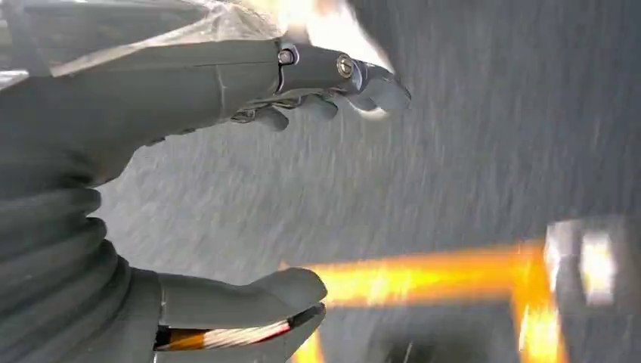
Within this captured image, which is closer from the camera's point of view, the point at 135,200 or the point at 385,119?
the point at 385,119

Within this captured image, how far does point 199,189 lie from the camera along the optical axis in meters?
0.938

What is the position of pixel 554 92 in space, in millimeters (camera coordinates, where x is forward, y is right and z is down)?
(558, 398, -158)

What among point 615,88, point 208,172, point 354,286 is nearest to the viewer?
point 615,88

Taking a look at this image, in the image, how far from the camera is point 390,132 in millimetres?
682

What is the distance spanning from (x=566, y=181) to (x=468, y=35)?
0.320 meters

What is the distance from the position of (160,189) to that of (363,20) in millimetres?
776

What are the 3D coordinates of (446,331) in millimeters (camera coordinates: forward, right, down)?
(637, 238, 293)

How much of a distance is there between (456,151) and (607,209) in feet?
0.839

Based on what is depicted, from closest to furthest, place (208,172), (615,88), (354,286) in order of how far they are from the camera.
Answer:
1. (615,88)
2. (354,286)
3. (208,172)

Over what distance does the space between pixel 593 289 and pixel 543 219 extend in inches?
5.24

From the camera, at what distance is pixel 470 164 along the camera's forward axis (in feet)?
2.017

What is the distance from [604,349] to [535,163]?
32.5 centimetres

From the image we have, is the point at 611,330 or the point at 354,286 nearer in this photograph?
the point at 611,330

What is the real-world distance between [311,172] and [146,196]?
2.037 feet

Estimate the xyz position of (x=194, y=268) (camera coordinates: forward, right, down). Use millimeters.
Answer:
(953, -389, 252)

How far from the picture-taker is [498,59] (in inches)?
23.41

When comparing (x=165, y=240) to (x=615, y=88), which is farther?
(x=165, y=240)

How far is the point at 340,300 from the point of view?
2.422 feet

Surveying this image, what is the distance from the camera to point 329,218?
74.8 centimetres

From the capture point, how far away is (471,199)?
61.5cm

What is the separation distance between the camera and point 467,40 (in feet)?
2.019

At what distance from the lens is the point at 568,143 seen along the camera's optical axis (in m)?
0.550
